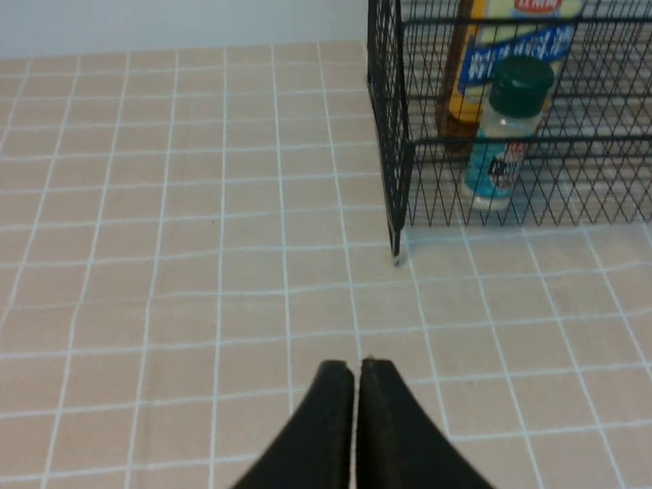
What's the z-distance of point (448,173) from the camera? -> 53.1 centimeters
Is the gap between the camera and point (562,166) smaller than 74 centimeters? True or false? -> true
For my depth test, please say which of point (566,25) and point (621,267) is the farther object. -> point (621,267)
